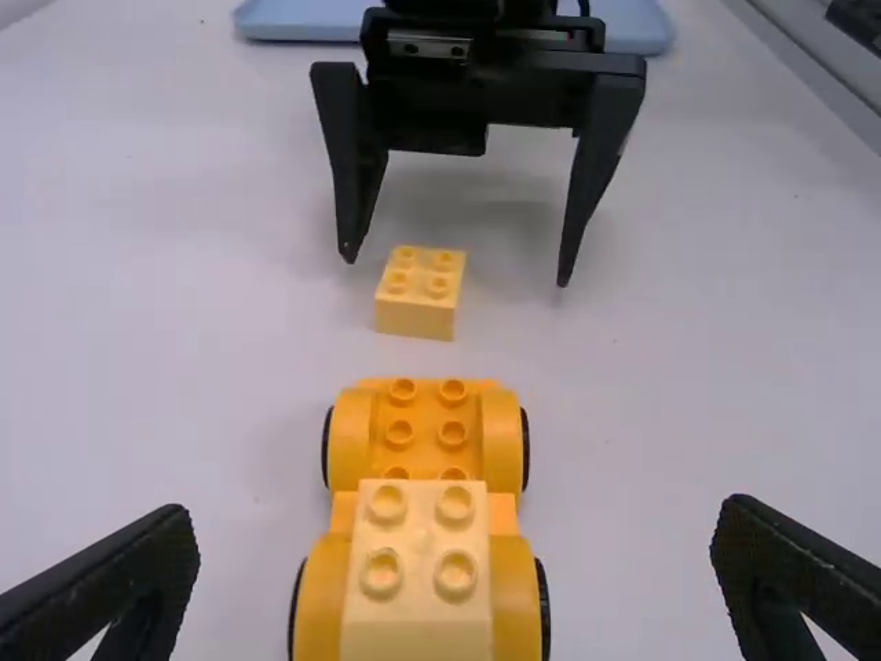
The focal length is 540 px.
Q: Check whether the end effector's approach axis comes within 3.1 centimetres of the block at 417,292. Return a boolean.
A: True
Q: How far forward, along the gripper's axis, is the block at 417,292 from the tips of the jaws? A rough figure will do. Reply in plain English.
A: Estimated 13 centimetres.
